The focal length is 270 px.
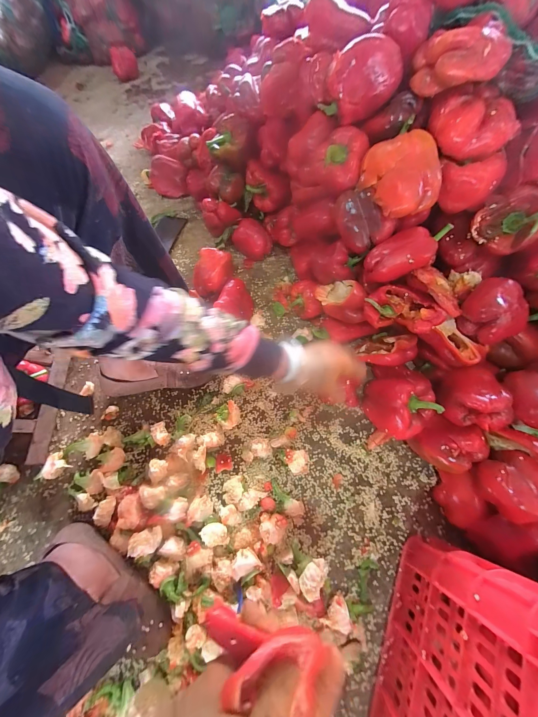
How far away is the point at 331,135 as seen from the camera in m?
0.49

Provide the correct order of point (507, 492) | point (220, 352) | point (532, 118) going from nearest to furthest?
point (220, 352)
point (507, 492)
point (532, 118)

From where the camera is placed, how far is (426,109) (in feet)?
1.51

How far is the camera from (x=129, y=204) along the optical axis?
1.010 ft

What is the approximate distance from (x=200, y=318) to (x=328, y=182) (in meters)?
0.38

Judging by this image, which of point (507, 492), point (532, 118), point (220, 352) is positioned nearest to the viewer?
point (220, 352)

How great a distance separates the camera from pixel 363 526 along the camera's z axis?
1.551ft

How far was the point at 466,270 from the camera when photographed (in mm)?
507

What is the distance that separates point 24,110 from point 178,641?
0.65 meters

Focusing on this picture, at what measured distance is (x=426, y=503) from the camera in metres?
0.48

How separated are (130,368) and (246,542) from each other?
374mm

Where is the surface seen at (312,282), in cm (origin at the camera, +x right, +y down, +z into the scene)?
(9.3, -16.1, 56.8)

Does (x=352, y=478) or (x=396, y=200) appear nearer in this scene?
(x=396, y=200)

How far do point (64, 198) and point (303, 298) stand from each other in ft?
1.38

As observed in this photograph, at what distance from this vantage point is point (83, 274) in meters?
0.20

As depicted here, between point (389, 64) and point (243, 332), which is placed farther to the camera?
point (389, 64)

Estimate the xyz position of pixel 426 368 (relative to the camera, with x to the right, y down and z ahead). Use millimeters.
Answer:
(318, 21, 544)

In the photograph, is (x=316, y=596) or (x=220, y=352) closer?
(x=220, y=352)

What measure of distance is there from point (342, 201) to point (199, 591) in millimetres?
696

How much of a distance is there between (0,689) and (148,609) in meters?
0.26

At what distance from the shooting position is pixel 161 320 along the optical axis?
29.6 cm

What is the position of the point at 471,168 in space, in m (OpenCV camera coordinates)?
(0.324, -0.304, 0.431)

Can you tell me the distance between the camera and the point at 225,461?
0.52 metres
